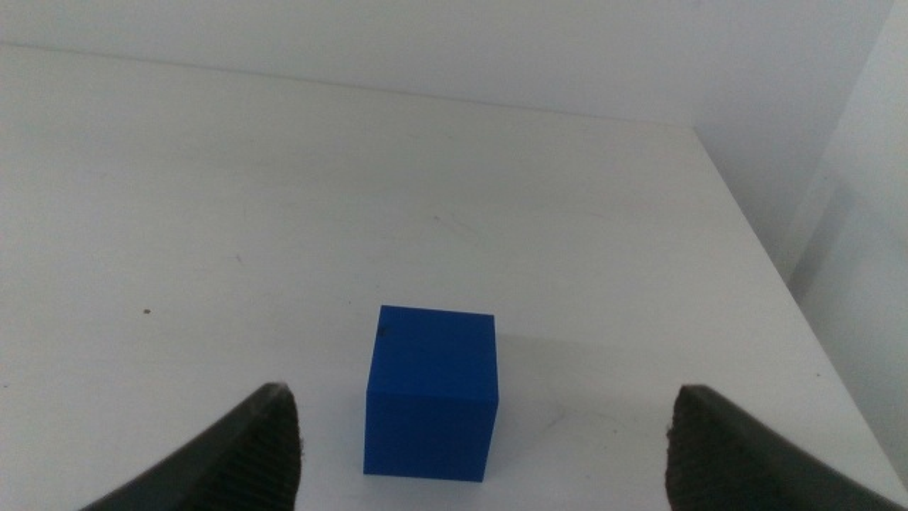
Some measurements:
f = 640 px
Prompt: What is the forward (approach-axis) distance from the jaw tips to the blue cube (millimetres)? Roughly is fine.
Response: 113 millimetres.

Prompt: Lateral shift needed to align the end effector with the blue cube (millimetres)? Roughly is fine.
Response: 14 millimetres to the left.

